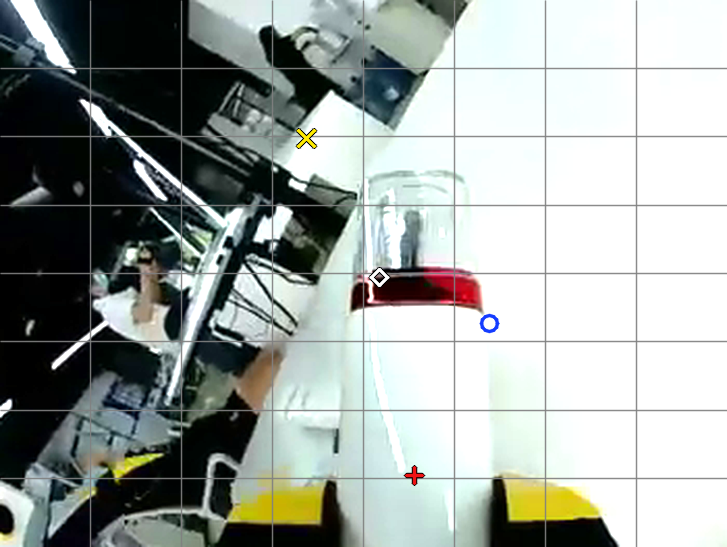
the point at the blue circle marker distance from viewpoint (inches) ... 8.9
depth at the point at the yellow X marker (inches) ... 75.1
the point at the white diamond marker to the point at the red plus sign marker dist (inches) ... 1.9
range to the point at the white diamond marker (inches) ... 4.3
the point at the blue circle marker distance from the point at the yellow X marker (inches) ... 72.0
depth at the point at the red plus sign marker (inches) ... 3.5
